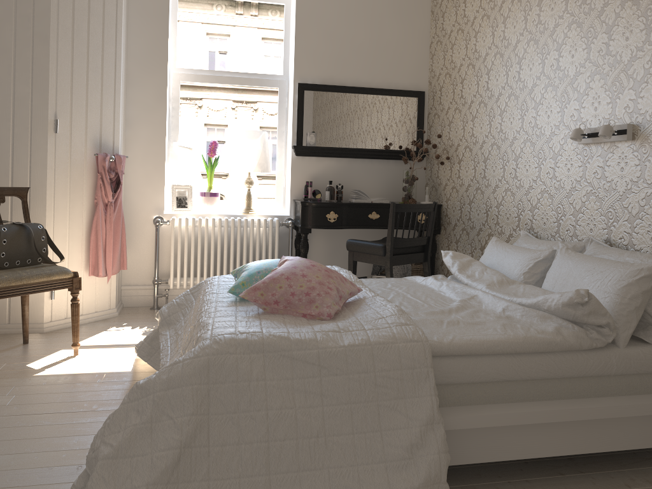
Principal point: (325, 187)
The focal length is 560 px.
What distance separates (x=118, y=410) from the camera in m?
1.54

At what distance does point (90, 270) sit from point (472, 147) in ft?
8.74

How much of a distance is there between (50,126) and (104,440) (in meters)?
2.47

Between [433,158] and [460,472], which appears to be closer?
[460,472]

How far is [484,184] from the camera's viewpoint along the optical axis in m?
3.67

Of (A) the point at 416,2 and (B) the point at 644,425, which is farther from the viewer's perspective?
(A) the point at 416,2

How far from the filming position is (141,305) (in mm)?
4171

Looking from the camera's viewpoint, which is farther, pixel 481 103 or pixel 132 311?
pixel 132 311

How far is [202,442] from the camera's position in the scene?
1.51 metres

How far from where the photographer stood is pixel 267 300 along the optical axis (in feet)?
6.58

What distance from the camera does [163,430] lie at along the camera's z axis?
1.49 m

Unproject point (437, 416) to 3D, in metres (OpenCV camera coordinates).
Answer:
(0.32, 0.67, 1.64)

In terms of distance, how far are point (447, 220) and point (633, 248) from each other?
6.11ft

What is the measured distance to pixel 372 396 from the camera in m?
1.64

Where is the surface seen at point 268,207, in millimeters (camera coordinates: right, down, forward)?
(-474, 164, 4618)

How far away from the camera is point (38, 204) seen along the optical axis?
11.2 ft

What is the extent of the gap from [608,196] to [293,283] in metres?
1.54

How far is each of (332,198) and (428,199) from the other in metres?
0.75

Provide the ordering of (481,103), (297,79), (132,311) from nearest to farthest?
1. (481,103)
2. (132,311)
3. (297,79)

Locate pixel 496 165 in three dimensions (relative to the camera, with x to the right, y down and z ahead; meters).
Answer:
(1.07, -0.14, 3.54)

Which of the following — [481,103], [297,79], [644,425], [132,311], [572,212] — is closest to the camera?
[644,425]

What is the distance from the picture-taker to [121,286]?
4135 mm

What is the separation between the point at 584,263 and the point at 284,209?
278 cm
